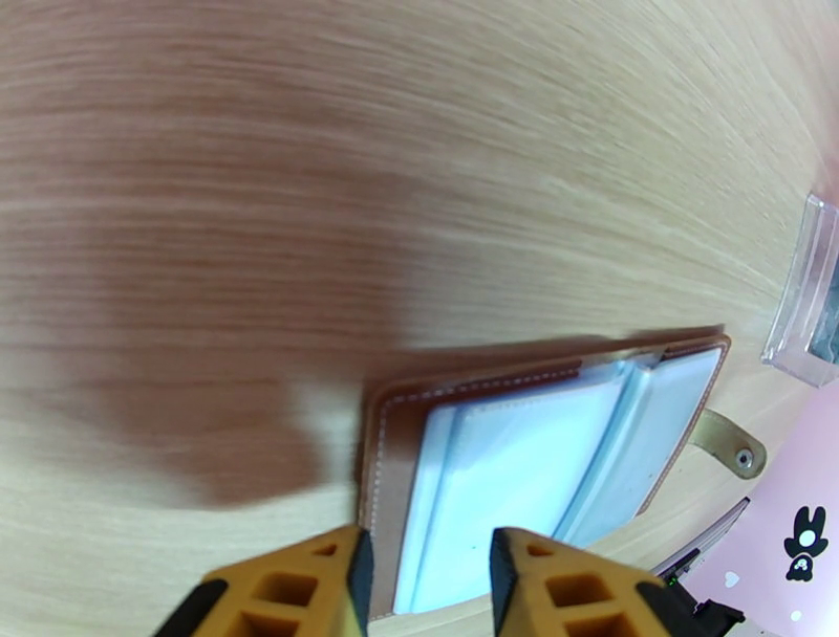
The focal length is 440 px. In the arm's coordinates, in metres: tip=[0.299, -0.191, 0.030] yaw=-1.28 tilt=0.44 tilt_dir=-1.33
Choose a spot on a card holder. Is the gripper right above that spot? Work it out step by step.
Card holder: pixel (524, 462)
Where the gripper would land: (406, 498)
Gap right in the picture ≈ 0.033 m
Gap up in the picture ≈ -0.001 m
Picture right, in the arm's axes = (cos(yaw), sin(yaw)) = (cos(-1.28), sin(-1.28)) = (0.287, -0.958)
Picture up, in the arm's axes = (-sin(yaw), cos(yaw)) = (0.958, 0.287)
Move = gap right · picture right + gap up · picture up = 0.033 · (0.287, -0.958) + (-0.001) · (0.958, 0.287) = (0.009, -0.032) m
New position = tip + move = (0.299, -0.191) + (0.009, -0.032) = (0.308, -0.223) m
Length of the move = √(0.009² + (-0.032)²) = 0.033 m
Lined up (within 0.02 m)? 0.033 ≥ 0.02, so no
